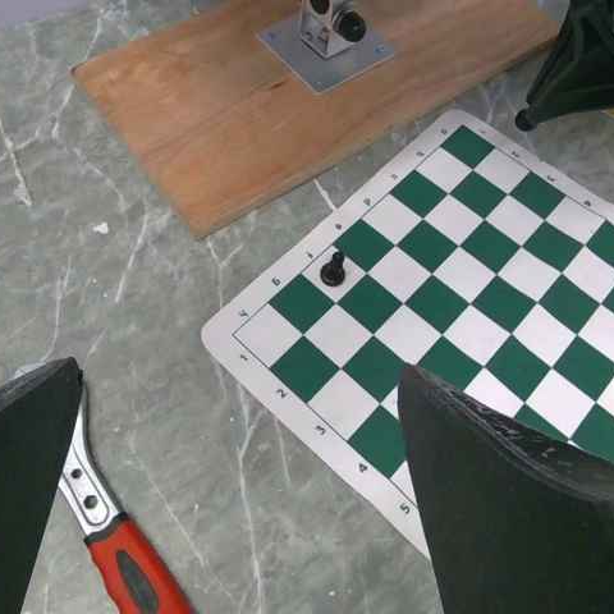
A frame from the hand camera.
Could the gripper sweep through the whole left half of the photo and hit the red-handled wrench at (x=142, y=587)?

yes

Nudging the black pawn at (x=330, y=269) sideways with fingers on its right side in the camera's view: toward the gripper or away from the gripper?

toward the gripper

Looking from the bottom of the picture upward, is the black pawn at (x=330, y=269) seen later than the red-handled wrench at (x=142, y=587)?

yes

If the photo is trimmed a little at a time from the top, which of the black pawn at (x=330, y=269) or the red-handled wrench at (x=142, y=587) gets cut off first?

the black pawn

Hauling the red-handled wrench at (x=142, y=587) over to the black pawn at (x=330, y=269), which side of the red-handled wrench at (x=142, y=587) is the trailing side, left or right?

left

